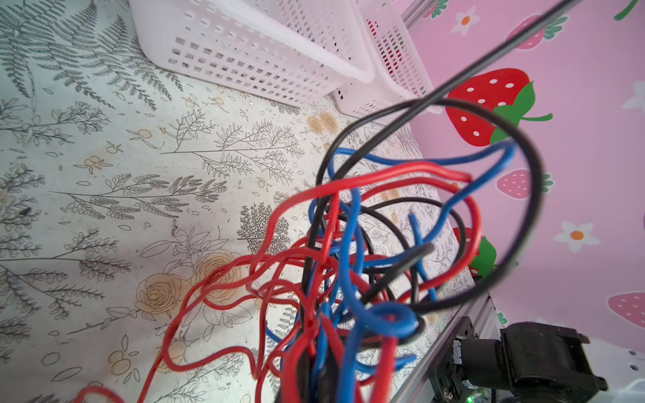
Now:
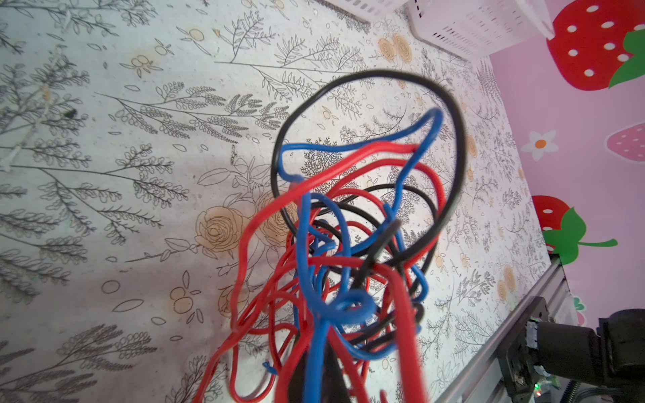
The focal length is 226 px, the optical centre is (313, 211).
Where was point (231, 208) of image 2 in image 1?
[171, 273]
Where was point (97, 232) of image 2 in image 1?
[41, 310]
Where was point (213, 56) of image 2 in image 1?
[158, 149]
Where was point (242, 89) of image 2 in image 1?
[184, 172]
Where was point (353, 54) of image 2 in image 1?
[285, 132]
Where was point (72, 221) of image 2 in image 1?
[18, 304]
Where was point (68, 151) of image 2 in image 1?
[20, 243]
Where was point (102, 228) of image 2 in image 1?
[47, 307]
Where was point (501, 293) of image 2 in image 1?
[429, 317]
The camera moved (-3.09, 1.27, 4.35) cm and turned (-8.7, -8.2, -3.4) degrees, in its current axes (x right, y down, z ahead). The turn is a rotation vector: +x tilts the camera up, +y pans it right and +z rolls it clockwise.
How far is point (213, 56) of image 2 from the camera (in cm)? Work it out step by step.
In image 1: (158, 149)
Lens distortion: small, but non-square pixels can throw off triangulation
Depth ≈ 15.3 cm
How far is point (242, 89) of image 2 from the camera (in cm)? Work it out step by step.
In image 1: (184, 172)
Lens distortion: small, but non-square pixels can throw off triangulation
Depth ≈ 16.1 cm
